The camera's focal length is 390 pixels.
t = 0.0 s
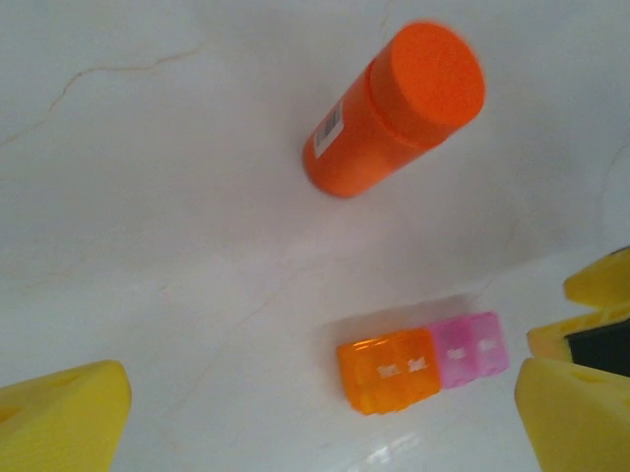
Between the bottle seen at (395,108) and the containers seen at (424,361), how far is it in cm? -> 15 centimeters
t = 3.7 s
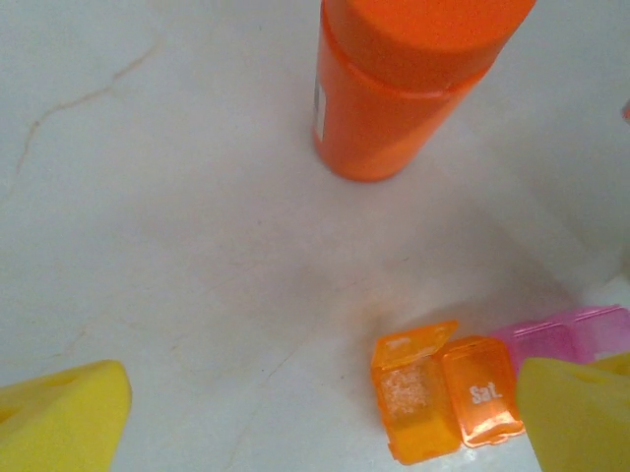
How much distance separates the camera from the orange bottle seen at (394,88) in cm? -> 10 centimeters
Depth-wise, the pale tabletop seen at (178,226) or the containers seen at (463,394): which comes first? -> The containers
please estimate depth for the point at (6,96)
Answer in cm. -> 19 centimeters
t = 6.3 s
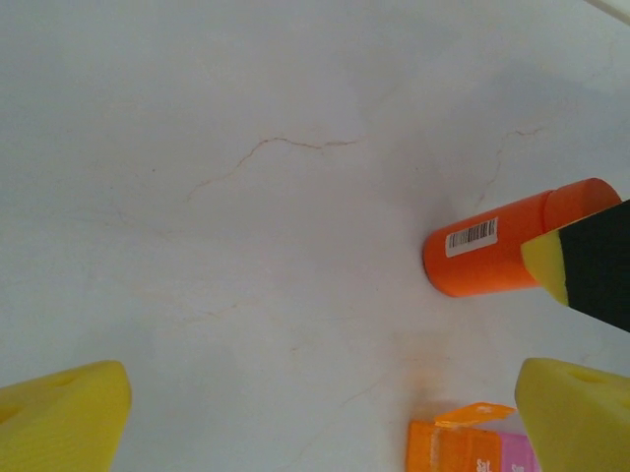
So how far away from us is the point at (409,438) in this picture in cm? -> 24 centimeters
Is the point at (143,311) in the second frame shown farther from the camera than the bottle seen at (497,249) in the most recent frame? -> No
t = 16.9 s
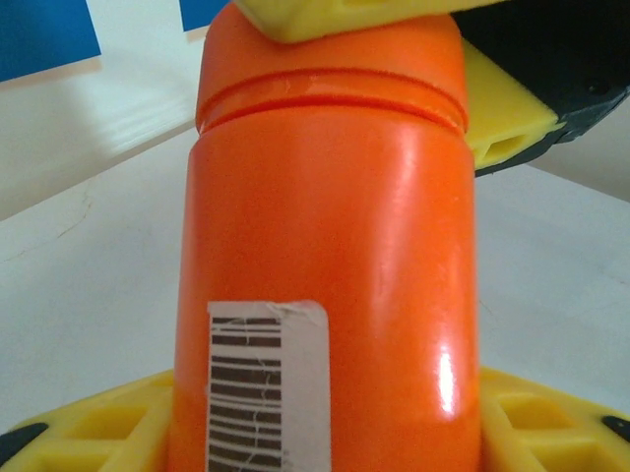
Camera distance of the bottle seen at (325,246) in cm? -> 5 centimeters
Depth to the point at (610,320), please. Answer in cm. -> 39 centimeters
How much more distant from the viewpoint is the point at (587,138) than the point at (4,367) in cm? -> 27 centimeters
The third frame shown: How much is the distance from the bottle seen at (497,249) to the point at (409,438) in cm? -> 13 centimeters
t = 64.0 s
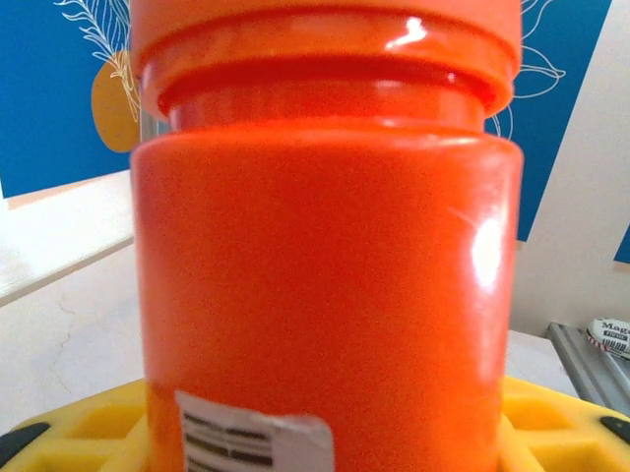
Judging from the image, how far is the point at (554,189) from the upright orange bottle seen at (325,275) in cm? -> 63 centimeters
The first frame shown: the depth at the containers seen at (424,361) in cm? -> 23 centimeters
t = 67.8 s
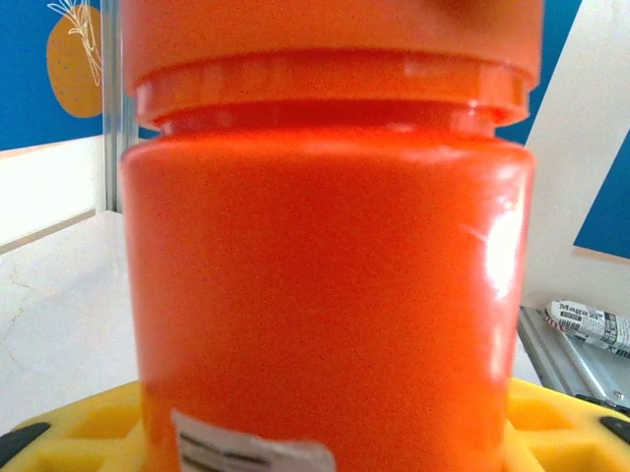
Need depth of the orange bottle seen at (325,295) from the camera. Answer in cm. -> 5 centimeters
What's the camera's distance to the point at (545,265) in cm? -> 62 centimeters
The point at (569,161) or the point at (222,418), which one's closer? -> The point at (222,418)
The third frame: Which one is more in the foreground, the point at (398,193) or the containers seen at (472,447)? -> The containers seen at (472,447)
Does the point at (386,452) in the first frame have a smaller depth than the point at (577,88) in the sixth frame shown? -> Yes
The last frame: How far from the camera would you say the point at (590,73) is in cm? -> 52 centimeters
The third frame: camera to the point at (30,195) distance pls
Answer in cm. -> 18 centimeters
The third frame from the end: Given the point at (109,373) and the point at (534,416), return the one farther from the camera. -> The point at (109,373)
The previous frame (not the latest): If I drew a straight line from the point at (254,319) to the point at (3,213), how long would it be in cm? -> 57 centimeters
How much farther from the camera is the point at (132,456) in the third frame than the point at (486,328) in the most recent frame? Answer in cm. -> 13 centimeters
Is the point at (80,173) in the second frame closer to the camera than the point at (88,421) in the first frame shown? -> No
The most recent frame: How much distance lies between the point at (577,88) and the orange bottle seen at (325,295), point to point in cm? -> 64 centimeters
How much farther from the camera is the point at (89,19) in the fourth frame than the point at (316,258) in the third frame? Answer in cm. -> 18 centimeters
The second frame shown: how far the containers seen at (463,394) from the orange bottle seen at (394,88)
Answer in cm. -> 12 centimeters
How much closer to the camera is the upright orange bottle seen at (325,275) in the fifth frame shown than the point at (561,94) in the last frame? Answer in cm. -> 49 centimeters
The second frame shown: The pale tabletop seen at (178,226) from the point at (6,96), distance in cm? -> 11 centimeters
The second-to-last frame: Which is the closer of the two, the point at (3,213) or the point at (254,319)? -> The point at (254,319)
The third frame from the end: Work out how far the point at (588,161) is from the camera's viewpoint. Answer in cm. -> 59 centimeters
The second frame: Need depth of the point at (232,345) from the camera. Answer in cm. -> 18 centimeters
